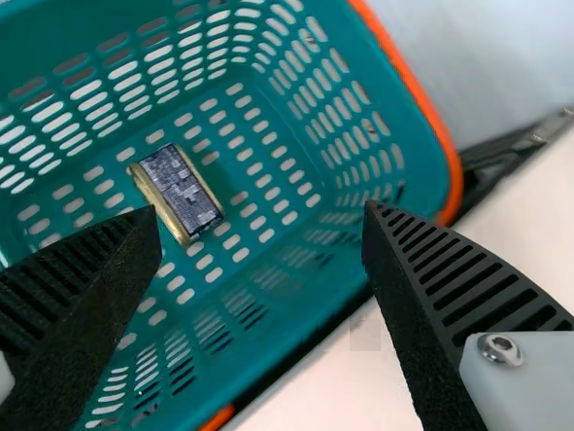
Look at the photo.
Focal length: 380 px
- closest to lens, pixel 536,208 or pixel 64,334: Pixel 64,334
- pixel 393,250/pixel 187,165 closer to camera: Pixel 393,250
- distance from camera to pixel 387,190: 344 mm
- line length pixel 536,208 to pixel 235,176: 281 mm
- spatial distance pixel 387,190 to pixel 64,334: 302 mm
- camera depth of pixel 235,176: 418 mm
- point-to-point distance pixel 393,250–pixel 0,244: 368 mm
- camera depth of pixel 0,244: 336 mm
